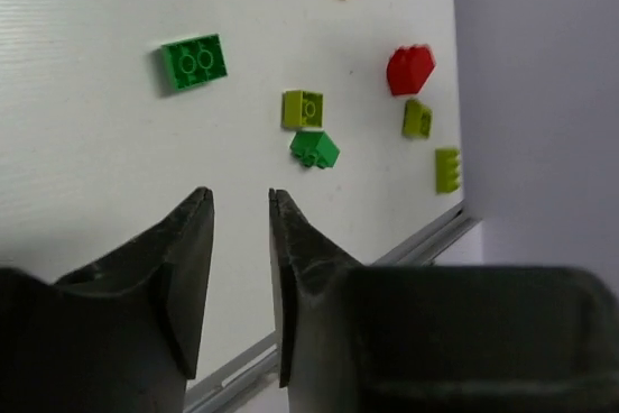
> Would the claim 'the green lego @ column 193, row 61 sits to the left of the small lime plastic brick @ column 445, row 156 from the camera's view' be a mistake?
No
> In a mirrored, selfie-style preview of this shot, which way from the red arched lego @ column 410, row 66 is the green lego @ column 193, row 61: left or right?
Right
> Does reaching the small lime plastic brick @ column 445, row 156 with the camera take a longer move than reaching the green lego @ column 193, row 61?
Yes
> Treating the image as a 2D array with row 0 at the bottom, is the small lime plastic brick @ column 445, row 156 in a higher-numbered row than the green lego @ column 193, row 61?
No
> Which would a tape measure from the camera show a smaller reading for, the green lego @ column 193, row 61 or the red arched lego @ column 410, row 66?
The green lego
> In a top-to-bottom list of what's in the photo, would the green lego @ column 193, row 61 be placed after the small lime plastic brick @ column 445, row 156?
No
